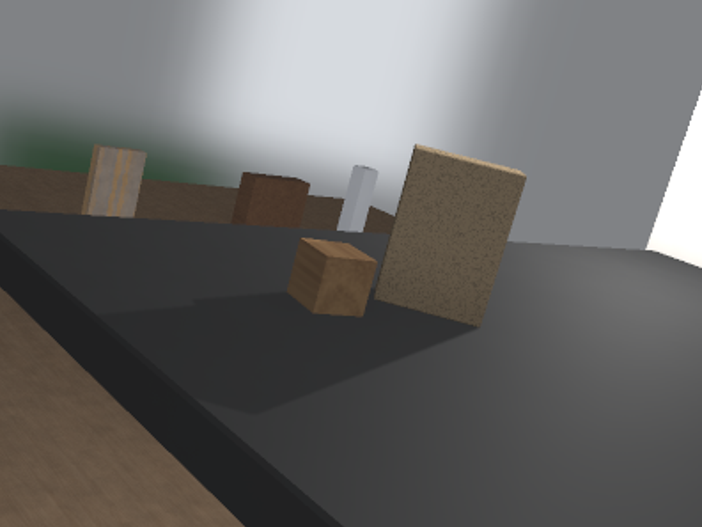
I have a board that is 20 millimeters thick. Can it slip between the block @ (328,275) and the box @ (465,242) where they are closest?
Yes.
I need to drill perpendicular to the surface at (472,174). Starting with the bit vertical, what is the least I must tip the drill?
89 degrees.
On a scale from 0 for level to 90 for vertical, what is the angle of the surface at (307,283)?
90 degrees.
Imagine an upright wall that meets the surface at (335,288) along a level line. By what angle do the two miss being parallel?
0 degrees.
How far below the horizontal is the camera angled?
13 degrees.
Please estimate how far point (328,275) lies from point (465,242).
107 millimeters.
